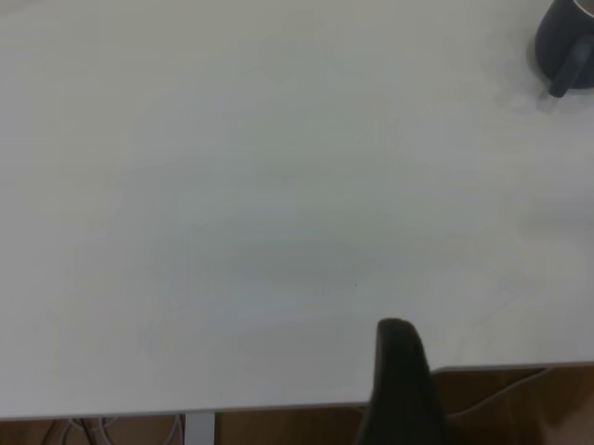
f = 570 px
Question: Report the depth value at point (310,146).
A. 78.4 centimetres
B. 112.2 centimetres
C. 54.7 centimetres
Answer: C

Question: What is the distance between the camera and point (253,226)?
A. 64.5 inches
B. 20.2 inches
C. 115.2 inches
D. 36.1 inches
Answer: B

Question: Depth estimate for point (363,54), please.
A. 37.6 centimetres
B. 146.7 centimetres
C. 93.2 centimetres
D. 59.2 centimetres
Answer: D

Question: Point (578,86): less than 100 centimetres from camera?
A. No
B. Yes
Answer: B

